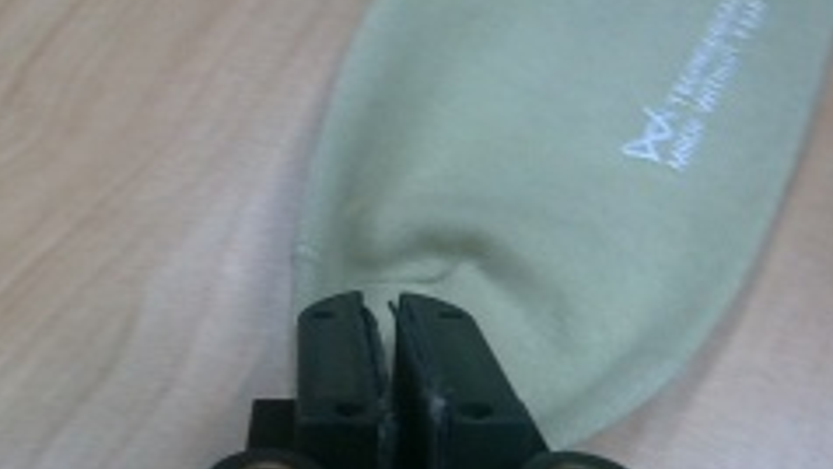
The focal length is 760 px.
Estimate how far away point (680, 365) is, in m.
0.11
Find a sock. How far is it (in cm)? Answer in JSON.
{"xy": [561, 141], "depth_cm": 11.5}
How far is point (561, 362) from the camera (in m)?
0.10
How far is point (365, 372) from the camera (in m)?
0.08
